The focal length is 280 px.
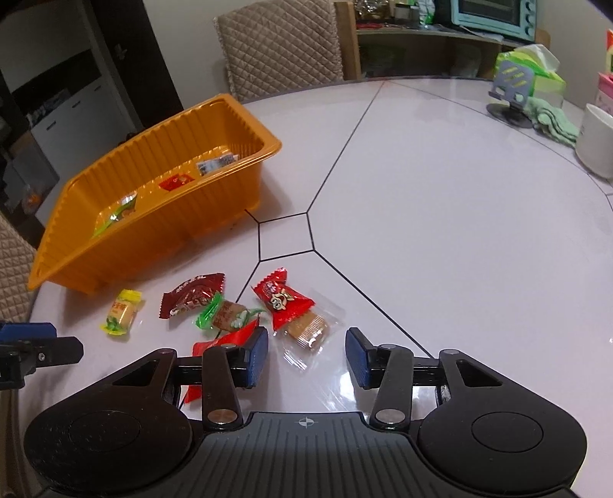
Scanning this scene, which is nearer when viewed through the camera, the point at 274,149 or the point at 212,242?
the point at 274,149

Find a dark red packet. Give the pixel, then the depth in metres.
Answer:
(192, 295), 0.203 metres

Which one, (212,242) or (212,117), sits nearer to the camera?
(212,242)

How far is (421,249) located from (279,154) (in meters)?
0.207

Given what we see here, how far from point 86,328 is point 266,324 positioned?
194mm

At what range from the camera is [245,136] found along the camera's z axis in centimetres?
26.4

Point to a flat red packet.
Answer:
(226, 341)

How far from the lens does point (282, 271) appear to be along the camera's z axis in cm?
20.1

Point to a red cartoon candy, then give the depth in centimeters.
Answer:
(284, 303), 18.6 centimeters

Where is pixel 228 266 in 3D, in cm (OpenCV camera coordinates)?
(-6.4, 0.2, 23.6)

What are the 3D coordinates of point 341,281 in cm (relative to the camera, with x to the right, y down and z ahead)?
(2.7, 1.2, 20.9)

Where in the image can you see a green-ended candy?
[226, 316]

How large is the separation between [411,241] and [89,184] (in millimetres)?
413

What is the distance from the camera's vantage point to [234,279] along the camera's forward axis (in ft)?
0.743

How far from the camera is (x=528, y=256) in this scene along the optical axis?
0.189 m

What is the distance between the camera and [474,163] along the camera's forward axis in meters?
0.268

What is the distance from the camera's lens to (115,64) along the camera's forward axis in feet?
6.238

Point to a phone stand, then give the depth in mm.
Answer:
(512, 92), 284 mm

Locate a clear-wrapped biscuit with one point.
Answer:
[310, 331]

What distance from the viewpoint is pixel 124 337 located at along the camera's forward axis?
209 millimetres

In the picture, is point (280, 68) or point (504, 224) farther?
point (280, 68)

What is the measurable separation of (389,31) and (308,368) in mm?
983

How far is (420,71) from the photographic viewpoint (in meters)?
1.050
